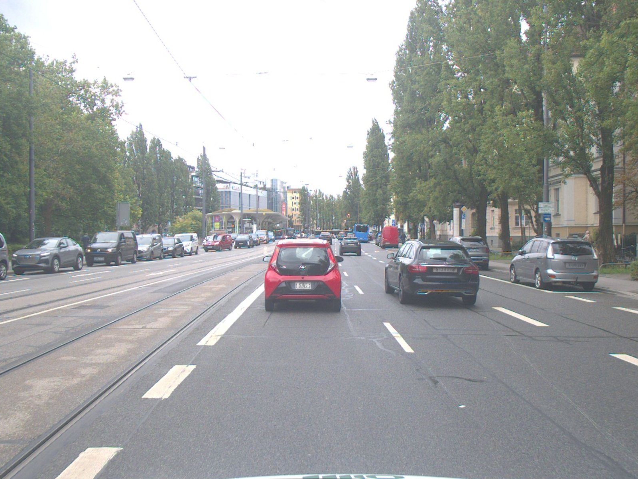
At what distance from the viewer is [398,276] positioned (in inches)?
551

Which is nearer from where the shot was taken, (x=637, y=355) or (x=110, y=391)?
(x=110, y=391)

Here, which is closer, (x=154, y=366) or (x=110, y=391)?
(x=110, y=391)

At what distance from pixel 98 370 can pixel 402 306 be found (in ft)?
27.5

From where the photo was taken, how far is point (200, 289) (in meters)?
18.9

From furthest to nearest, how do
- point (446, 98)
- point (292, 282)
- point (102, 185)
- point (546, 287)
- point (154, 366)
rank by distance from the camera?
point (102, 185), point (446, 98), point (546, 287), point (292, 282), point (154, 366)

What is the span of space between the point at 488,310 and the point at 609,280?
10.9 meters

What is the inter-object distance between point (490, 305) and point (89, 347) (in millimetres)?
9368

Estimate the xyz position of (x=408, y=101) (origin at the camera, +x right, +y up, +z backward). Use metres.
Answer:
(10.82, 15.78, -77.56)

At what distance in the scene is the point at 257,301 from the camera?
1527cm

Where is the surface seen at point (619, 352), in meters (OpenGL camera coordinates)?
(4.21, -1.51, -9.03)

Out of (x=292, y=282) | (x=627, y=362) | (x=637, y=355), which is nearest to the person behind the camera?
(x=627, y=362)

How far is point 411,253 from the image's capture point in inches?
549

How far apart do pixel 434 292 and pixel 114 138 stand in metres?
59.2

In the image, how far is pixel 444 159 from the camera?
51703 mm

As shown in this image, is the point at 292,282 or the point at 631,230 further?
the point at 631,230

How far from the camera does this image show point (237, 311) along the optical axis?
13.4 metres

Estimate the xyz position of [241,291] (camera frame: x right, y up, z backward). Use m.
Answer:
(-2.18, -1.39, -18.16)

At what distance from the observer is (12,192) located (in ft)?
134

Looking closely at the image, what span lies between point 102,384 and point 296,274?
6.41 meters

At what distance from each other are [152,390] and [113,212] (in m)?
64.4

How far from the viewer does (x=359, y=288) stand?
19.5 metres

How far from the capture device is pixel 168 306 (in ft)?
47.0
